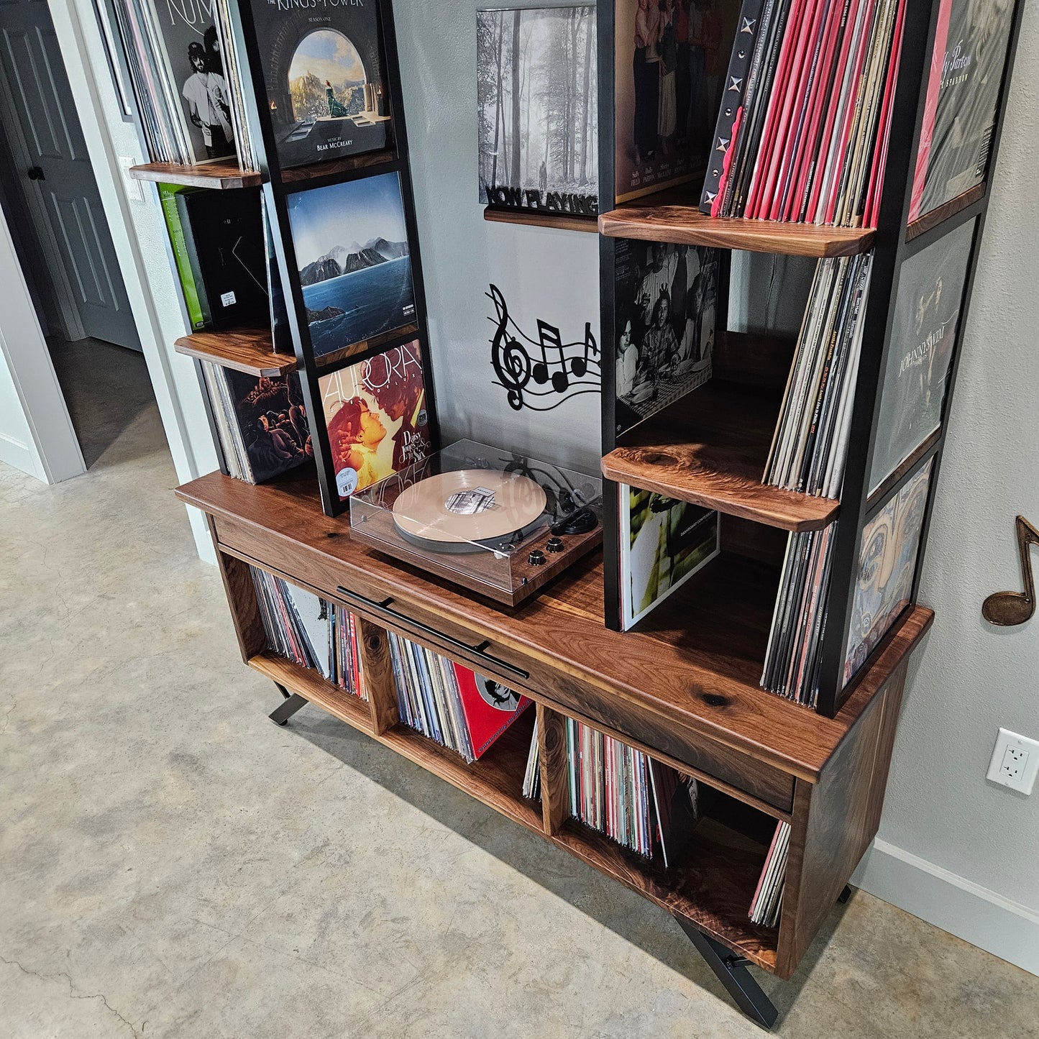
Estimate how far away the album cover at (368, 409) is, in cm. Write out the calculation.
Opposite edges: (416, 340), (342, 497)
Real size ≈ 34.9 cm
Size in the image = √((416 - 342)² + (497 - 340)²) = 174 px
Focal length ≈ 920 px
Distance from the camera = focal length · real size / size in the image = 920 · 34.9 / 174 = 184.5 cm
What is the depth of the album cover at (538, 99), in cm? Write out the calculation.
Opposite edges: (538, 9), (536, 209)
Real size ≈ 31.2 cm
Size in the image = √((538 - 536)² + (209 - 9)²) = 200 px
Distance from the camera = focal length · real size / size in the image = 920 · 31.2 / 200 = 143.5 cm
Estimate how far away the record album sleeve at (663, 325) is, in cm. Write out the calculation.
Opposite edges: (615, 239), (619, 435)
Real size ≈ 28.1 cm
Size in the image = √((619 - 615)² + (435 - 239)²) = 196 px
Distance from the camera = focal length · real size / size in the image = 920 · 28.1 / 196 = 131.9 cm
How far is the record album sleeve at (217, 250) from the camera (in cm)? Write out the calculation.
Opposite edges: (217, 189), (228, 329)
Real size ≈ 27.3 cm
Size in the image = √((228 - 217)² + (329 - 189)²) = 140 px
Distance from the camera = focal length · real size / size in the image = 920 · 27.3 / 140 = 179.4 cm
